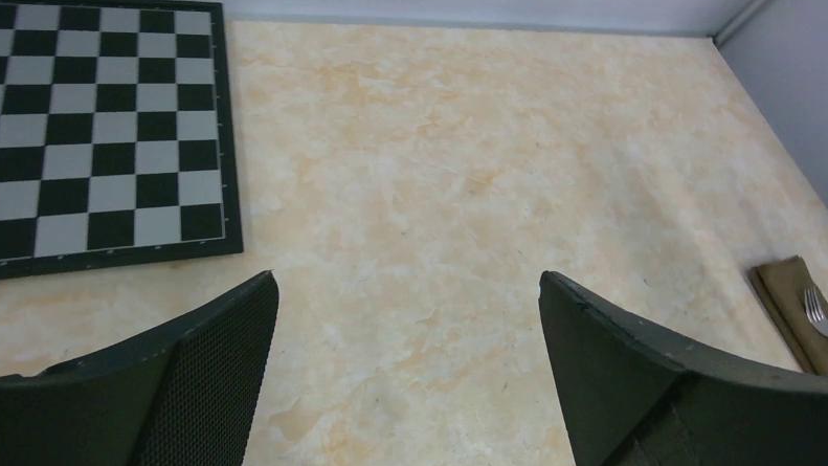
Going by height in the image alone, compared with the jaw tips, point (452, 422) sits lower.
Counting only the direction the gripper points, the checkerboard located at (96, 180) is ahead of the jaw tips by 20.3 cm.
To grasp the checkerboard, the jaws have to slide left.
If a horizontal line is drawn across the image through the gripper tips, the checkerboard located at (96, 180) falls above it.
